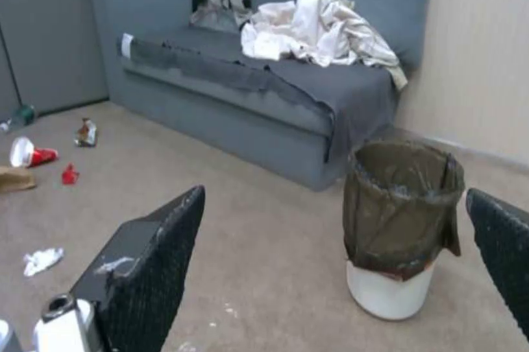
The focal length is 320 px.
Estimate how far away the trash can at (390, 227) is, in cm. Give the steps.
Physical size ≈ 23.9 cm
Edges: (342, 225), (458, 232)
Size in the image = √((458 − 342)² + (232 − 225)²) = 116 px
Depth = focal length × physical size / size in the image = 320 × 23.9 / 116 = 65.9 cm
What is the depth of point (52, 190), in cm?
103.3
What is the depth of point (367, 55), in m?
1.331
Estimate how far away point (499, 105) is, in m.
1.422
